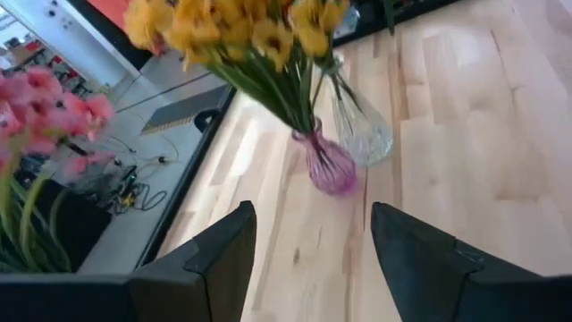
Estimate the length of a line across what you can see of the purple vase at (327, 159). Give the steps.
Physical size ≈ 5.2 cm
Edges: (309, 170), (346, 149)
Size in the image = √((346 − 309)² + (170 − 149)²) = 43 px
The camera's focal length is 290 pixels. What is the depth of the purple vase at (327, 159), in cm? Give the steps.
Depth = focal length × physical size / size in the image = 290 × 5.2 / 43 = 35.1 cm
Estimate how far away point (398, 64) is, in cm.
49.7
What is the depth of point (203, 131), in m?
0.708
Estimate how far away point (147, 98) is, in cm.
407.3
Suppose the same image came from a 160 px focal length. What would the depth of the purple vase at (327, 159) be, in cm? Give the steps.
Depth = focal length × physical size / size in the image = 160 × 5.2 / 43 = 19.3 cm
